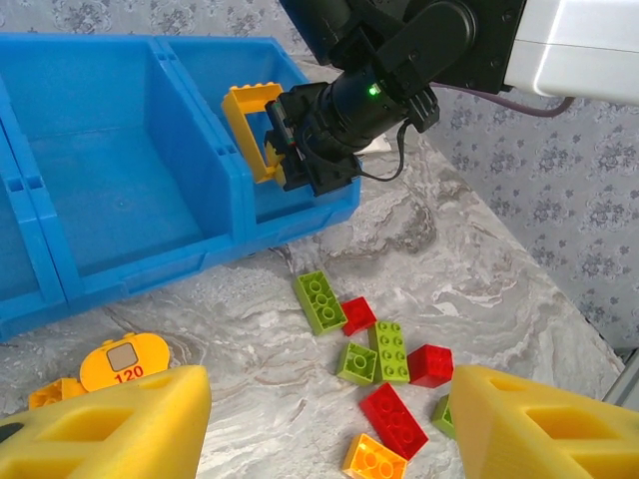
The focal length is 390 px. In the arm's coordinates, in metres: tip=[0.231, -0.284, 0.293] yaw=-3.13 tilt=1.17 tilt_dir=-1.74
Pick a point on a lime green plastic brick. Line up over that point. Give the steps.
Lime green plastic brick: at (320, 304)
Spot straight below the gripper: below the picture
Error right in the picture ~ 0.091 m
Error up in the picture ~ 0.174 m
Picture right, in the arm's axes = (cos(yaw), sin(yaw)) = (cos(-3.13), sin(-3.13)) = (-1.000, -0.012)
Picture up, in the arm's axes = (-sin(yaw), cos(yaw)) = (0.012, -1.000)
Move = error right * picture right + error up * picture up = 0.091 * (-1.000, -0.012) + 0.174 * (0.012, -1.000) = (-0.089, -0.175) m
Goal = tip + move = (0.231, -0.284) + (-0.089, -0.175) = (0.142, -0.459) m
Length of the move = sqrt((-0.089)**2 + (-0.175)**2) = 0.196 m
Already lined up (within 0.02 m)? 0.196 >= 0.02, so no
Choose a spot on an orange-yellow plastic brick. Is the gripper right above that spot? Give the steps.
Orange-yellow plastic brick: at (369, 459)
Spot straight below the gripper: below the picture
Error right in the picture ~ 0.142 m
Error up in the picture ~ 0.035 m
Picture right, in the arm's axes = (cos(yaw), sin(yaw)) = (cos(-3.13), sin(-3.13)) = (-1.000, -0.012)
Picture up, in the arm's axes = (-sin(yaw), cos(yaw)) = (0.012, -1.000)
Move = error right * picture right + error up * picture up = 0.142 * (-1.000, -0.012) + 0.035 * (0.012, -1.000) = (-0.142, -0.037) m
Goal = tip + move = (0.231, -0.284) + (-0.142, -0.037) = (0.089, -0.321) m
Length of the move = sqrt((-0.142)**2 + (-0.037)**2) = 0.147 m
Lined up (within 0.02 m)? 0.147 >= 0.02, so no
